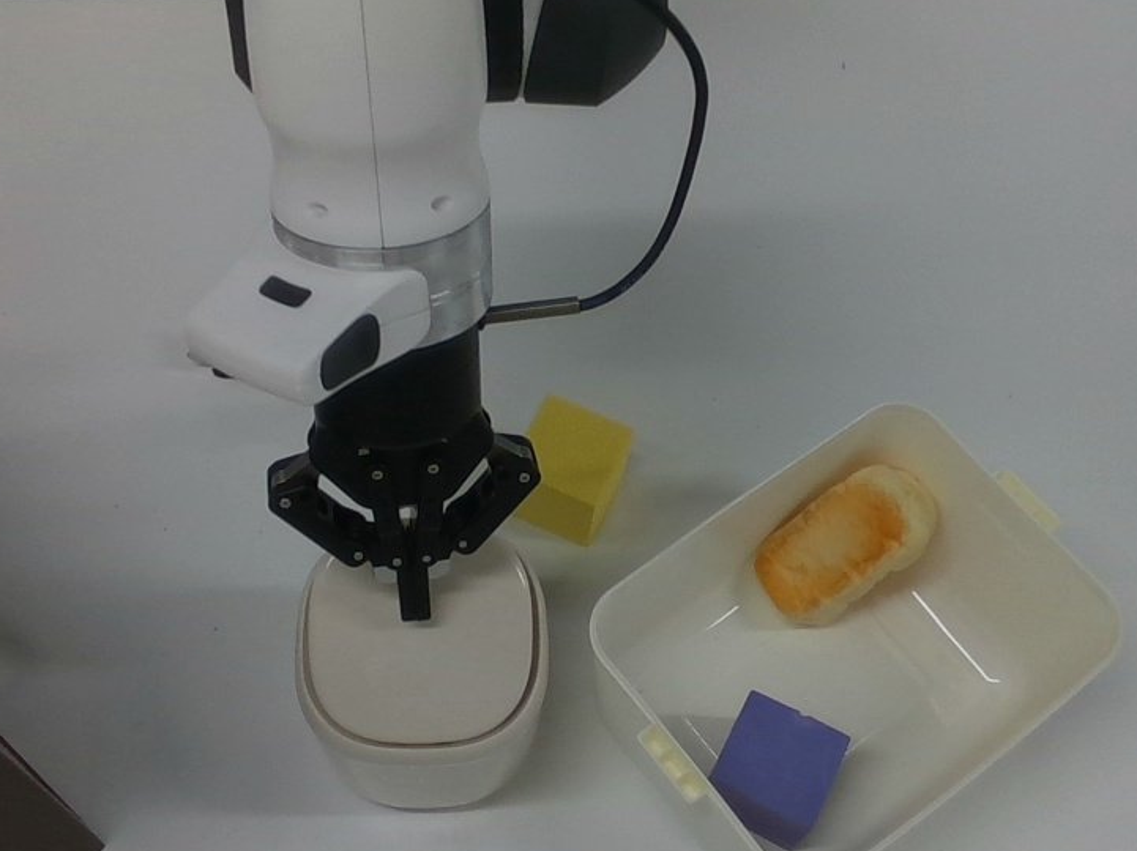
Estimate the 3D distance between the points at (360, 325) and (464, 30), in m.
0.113
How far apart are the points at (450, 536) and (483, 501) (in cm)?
2.7
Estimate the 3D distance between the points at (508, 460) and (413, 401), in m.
0.082
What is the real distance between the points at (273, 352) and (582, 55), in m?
0.181
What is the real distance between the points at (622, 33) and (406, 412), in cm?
17.8
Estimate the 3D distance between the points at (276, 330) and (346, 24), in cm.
11.4
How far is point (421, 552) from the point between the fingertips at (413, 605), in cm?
4.9
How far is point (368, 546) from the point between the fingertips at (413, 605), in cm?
5.4
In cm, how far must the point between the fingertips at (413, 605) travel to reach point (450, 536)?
5.5
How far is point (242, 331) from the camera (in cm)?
53.0
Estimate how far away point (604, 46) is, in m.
0.573
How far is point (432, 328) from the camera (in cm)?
56.0
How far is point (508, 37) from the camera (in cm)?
56.9
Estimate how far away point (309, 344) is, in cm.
52.2
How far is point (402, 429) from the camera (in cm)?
59.5
